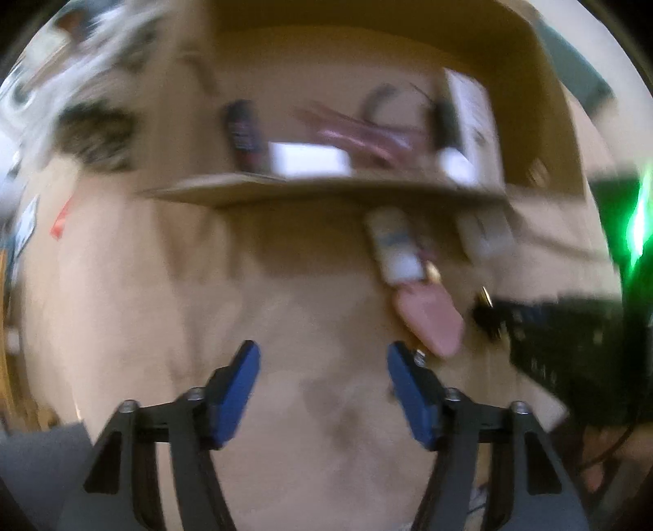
Which is farther out, pixel column 160, row 400 or pixel column 168, row 191?
(A) pixel column 168, row 191
(B) pixel column 160, row 400
B
Pixel column 416, row 271 and pixel column 521, row 310: distance?
(A) 17 cm
(B) 4 cm
(C) 33 cm
(D) 8 cm
D
What is the depth value of pixel column 480, row 268?
(A) 17 cm
(B) 52 cm
(C) 36 cm
(D) 25 cm
A
If I'm looking through this camera, how far away is pixel column 387, row 390?
(A) 14 cm
(B) 30 cm
A
If I'm looking through this camera, how far away is pixel column 521, row 310?
(A) 4 cm
(B) 9 cm
(C) 13 cm
(D) 6 cm
C
Give me the range from the camera to pixel column 361, row 152.
(A) 17 cm
(B) 8 cm
A
How far does pixel column 160, row 400 sit from pixel column 361, row 152?
(A) 11 cm
(B) 45 cm
(C) 22 cm
C
Range to pixel column 416, row 271?
(A) 4 cm
(B) 15 cm
(C) 8 cm
B
